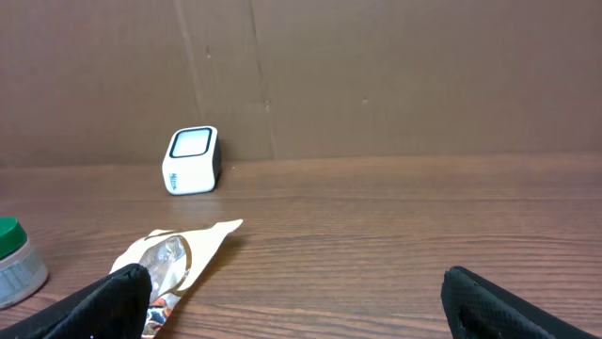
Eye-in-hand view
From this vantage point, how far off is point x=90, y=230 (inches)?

18.6 in

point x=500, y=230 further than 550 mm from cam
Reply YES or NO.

NO

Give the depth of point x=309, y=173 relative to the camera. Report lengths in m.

0.574 m

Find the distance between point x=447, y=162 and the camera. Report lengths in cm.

55.6 cm

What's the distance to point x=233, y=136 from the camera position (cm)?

64.6 cm

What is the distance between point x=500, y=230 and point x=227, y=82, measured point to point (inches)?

20.2 in

